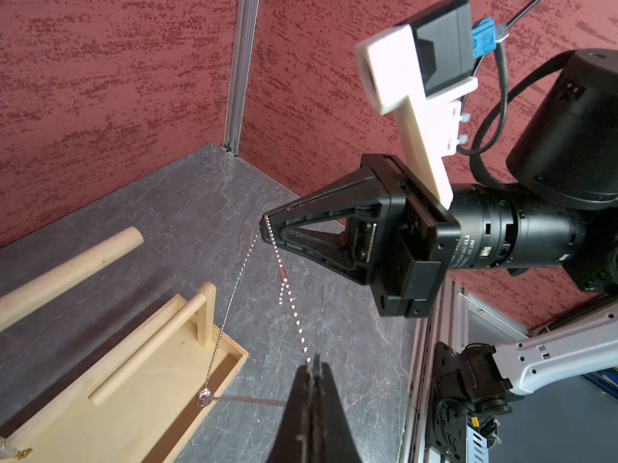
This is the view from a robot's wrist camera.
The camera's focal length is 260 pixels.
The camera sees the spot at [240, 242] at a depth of 23.0in.
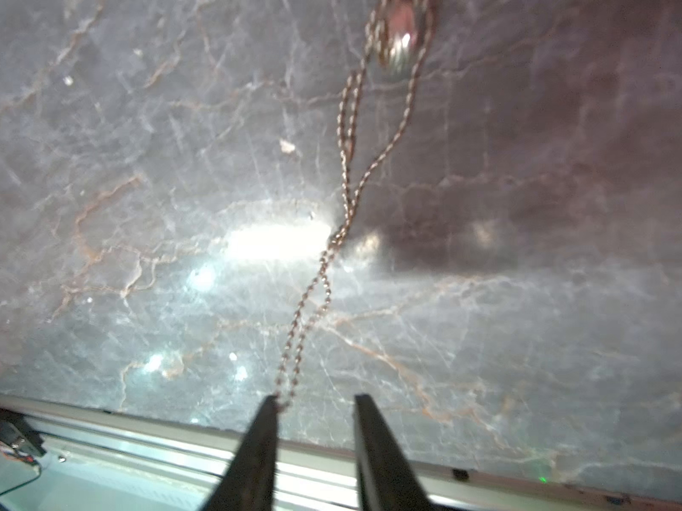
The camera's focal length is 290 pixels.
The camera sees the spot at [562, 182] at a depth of 3.9in.
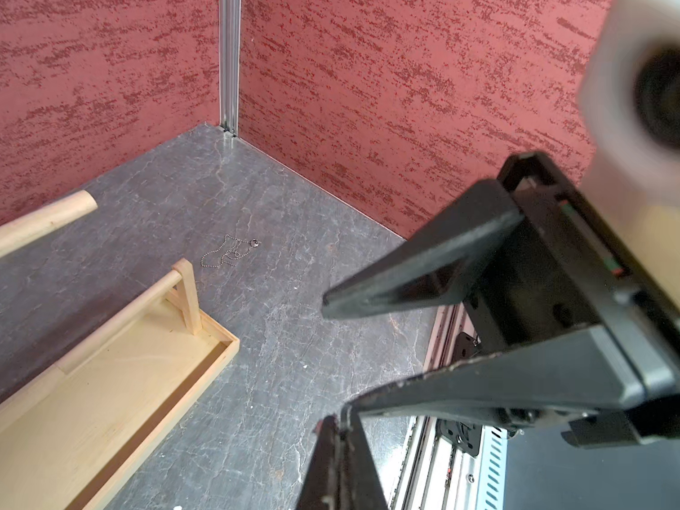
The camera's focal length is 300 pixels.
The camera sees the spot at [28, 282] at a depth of 17.4in.
